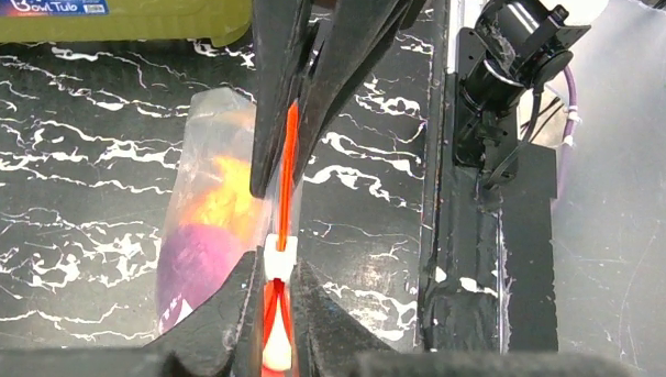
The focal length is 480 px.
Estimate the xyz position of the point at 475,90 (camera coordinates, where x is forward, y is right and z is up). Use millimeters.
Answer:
(537, 152, 105)

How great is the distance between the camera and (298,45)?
0.446ft

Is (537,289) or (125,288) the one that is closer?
(125,288)

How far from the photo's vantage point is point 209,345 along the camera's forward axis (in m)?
0.08

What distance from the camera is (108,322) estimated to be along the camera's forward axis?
0.39 m

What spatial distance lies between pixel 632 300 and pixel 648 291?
0.075 feet

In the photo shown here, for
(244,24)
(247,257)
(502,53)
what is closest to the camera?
(247,257)

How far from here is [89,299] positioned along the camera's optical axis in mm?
391

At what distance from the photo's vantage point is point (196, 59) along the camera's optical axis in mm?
529

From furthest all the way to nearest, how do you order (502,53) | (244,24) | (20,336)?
(244,24)
(502,53)
(20,336)

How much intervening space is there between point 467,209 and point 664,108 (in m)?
0.31

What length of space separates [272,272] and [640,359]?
1.530ft

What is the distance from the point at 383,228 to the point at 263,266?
0.35 m

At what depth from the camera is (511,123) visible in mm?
551

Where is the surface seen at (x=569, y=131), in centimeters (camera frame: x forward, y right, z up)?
(57.3, 26.8, 6.5)

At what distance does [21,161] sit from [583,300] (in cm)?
56.4

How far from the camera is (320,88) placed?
0.457 ft

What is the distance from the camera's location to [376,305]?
438 millimetres

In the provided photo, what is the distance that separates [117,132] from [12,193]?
0.376 feet

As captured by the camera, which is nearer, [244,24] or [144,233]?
[144,233]

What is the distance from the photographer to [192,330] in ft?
0.28

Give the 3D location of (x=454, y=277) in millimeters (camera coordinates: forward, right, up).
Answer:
(466, 115, -86)

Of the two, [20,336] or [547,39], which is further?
[547,39]
